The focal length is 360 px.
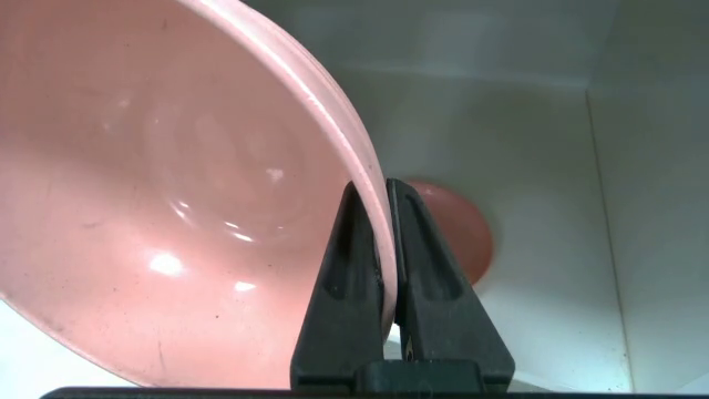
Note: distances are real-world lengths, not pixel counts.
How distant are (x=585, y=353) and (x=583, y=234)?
0.163 metres

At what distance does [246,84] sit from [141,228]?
82mm

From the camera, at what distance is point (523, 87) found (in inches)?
25.30

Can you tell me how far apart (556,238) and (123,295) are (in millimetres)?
460

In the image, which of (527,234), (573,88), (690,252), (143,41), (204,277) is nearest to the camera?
(143,41)

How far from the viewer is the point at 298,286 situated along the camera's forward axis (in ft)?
0.469

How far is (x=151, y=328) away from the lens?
0.481 feet

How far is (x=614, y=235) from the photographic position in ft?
1.331

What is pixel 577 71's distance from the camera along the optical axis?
1.976 feet

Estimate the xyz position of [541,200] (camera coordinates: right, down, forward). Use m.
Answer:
(0.258, 0.000, 0.499)

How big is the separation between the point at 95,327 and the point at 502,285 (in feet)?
1.242

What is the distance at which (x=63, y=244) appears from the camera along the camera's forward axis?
138 mm

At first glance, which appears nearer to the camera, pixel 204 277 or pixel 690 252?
pixel 204 277

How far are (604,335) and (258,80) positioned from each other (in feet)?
1.332

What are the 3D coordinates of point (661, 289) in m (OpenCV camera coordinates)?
(0.246, 0.072, 0.288)

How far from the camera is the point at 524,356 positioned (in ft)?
1.143

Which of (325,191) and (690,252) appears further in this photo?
(690,252)

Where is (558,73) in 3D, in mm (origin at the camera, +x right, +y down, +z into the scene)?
(350, -216, 617)

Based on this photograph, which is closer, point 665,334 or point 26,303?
point 26,303

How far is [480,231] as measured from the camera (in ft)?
1.396

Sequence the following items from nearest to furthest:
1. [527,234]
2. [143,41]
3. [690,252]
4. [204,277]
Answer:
1. [143,41]
2. [204,277]
3. [690,252]
4. [527,234]

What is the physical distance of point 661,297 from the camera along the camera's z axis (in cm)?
28.7

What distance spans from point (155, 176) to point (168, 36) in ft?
0.202
